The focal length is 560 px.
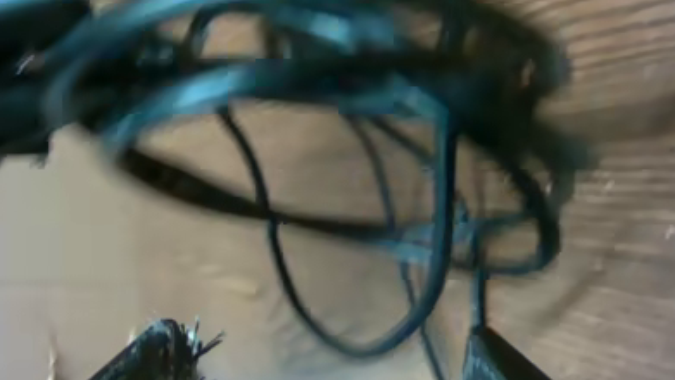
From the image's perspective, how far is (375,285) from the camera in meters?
0.280

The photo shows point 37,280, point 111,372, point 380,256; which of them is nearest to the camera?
point 111,372

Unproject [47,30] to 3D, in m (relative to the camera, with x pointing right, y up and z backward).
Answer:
(-0.054, 0.030, -0.101)

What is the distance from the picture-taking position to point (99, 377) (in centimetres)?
7.2

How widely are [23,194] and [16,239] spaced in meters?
0.060

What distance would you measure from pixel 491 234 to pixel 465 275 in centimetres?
2.2

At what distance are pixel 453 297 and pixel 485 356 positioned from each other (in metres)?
0.150

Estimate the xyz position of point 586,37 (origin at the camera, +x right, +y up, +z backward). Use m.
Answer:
(0.079, 0.049, -0.175)

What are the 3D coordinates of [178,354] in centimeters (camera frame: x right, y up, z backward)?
(-2.4, -2.4, -8.5)

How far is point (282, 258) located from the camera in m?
0.377

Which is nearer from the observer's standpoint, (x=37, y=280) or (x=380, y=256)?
(x=380, y=256)

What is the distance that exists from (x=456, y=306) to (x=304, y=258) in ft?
0.463

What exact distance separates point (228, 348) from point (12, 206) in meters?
0.447

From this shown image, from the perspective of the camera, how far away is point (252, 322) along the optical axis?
1.398 ft

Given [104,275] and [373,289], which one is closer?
[373,289]

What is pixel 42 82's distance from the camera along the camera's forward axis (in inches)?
4.10

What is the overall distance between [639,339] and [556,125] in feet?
0.226

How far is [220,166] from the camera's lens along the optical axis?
51.3cm

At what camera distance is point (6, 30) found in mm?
98

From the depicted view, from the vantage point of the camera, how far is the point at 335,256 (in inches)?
12.39

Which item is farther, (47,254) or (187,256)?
(47,254)

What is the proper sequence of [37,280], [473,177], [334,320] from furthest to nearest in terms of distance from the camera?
[37,280] → [334,320] → [473,177]

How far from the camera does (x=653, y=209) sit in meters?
0.156
